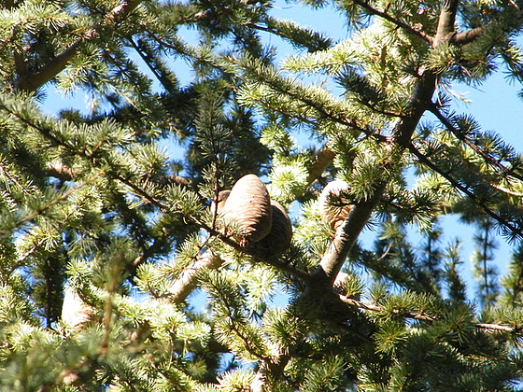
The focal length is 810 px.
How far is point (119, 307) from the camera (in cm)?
112.9
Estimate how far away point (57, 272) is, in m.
1.378
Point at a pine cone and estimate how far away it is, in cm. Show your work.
Pixel: (248, 210)
Edge pixels: (247, 175), (251, 243)
Apparent size = √((251 - 247)² + (243 - 175)²) = 68 px
Actual size ≈ 8.0 cm
Depth = focal length · actual size / apparent size = 810 · 8.0 / 68 = 95.3 cm
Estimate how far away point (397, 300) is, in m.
0.989
